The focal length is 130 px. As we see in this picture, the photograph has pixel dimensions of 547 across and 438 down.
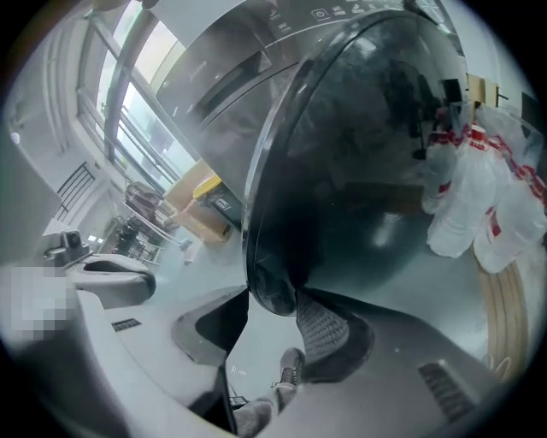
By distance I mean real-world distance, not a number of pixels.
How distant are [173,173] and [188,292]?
5.900 feet

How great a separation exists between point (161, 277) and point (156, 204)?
4.856ft

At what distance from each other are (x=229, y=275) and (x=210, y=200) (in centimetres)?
56.7

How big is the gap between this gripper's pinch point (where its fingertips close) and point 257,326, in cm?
70.0

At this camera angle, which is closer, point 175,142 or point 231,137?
point 231,137

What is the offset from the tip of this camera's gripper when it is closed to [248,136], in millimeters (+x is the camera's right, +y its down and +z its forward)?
(-34, -184, 73)

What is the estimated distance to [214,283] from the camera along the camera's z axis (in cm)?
92.5

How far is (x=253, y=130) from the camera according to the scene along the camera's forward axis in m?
0.172

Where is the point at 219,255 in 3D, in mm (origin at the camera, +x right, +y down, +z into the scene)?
(-505, 330, 1101)

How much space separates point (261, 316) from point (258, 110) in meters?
0.815

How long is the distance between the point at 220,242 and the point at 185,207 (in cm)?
46.7

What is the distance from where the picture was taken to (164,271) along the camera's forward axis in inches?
59.96

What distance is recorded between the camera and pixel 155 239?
7.438 ft

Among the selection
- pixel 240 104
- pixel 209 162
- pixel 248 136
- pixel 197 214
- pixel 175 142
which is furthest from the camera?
pixel 175 142

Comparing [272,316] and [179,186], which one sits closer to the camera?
[272,316]

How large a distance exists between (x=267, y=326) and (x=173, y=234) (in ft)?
8.796

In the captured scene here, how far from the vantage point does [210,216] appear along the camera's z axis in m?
1.054

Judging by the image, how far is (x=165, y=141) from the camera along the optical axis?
130.6 cm

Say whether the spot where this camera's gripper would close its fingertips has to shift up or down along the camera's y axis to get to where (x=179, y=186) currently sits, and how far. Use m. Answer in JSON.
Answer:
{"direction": "up", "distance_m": 0.347}

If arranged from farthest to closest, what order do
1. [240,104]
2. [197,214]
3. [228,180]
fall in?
[197,214] → [228,180] → [240,104]

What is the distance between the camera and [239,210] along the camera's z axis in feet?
3.014

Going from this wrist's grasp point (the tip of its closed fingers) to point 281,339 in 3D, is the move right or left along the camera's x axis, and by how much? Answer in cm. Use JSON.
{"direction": "right", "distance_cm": 4.2}

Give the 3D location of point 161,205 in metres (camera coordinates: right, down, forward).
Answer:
(-2.387, -0.291, 2.207)

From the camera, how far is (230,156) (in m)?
0.209

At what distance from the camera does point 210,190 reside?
0.733 metres

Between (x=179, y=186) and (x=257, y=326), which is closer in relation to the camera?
(x=257, y=326)

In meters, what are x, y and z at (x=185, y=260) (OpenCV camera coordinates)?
(-1.040, 0.483, 1.298)
